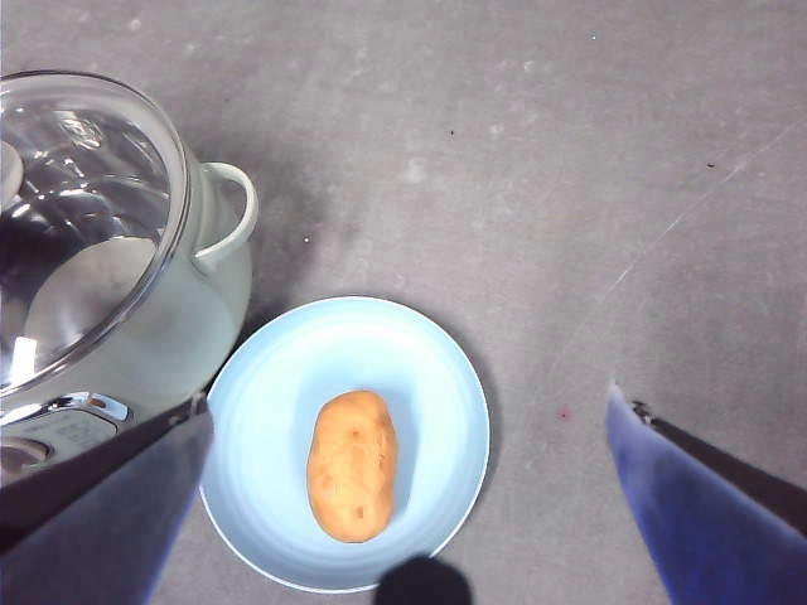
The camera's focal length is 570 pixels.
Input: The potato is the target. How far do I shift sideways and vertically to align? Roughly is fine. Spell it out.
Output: Left: four centimetres; down: fourteen centimetres.
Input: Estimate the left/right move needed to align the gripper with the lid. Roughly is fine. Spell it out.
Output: Left: twenty-six centimetres.
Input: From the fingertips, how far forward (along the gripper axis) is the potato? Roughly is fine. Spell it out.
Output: Eighteen centimetres.
